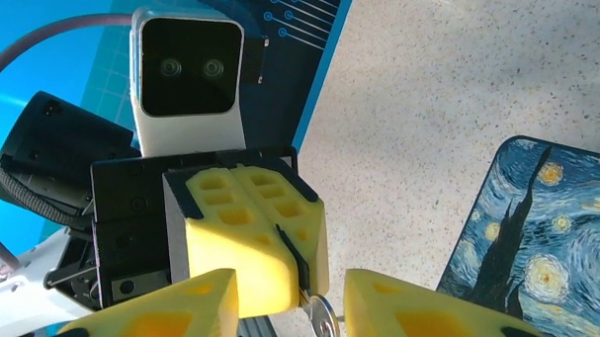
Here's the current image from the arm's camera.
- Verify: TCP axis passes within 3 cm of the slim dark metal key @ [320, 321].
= yes
